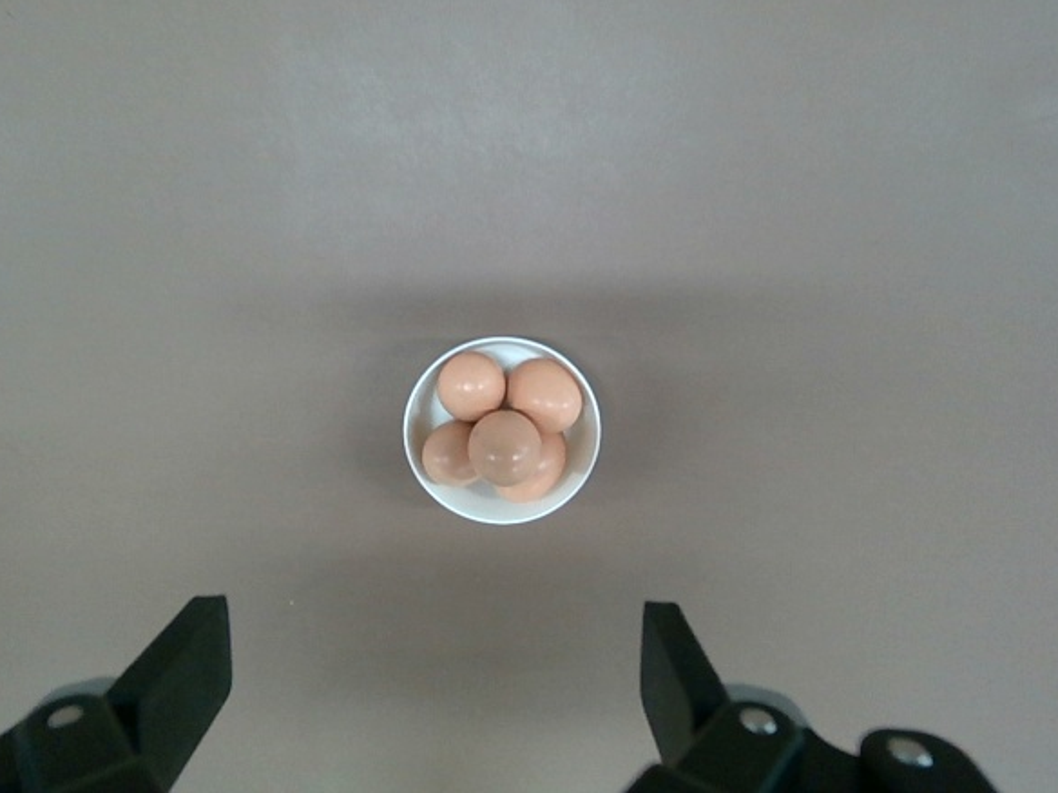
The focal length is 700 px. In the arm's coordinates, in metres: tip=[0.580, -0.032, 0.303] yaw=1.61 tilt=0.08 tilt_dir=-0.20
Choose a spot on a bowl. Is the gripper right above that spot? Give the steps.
Bowl: pixel (410, 439)
Going straight down, the gripper lands at: (473, 379)
Offset right in the image ~ -0.039 m
Offset up in the image ~ -0.040 m
Image right, in the arm's axes = (cos(yaw), sin(yaw)) = (cos(1.61), sin(1.61)) = (-0.039, 0.999)
Image up, in the arm's axes = (-sin(yaw), cos(yaw)) = (-0.999, -0.039)
Move = offset right * image right + offset up * image up = -0.039 * (-0.039, 0.999) + (-0.040) * (-0.999, -0.039) = (0.041, -0.037) m
New position = tip + move = (0.580, -0.032) + (0.041, -0.037) = (0.621, -0.069) m
Distance to move = sqrt(0.041**2 + (-0.037)**2) = 0.055 m
Lined up (within 0.02 m)? 0.055 >= 0.02, so no
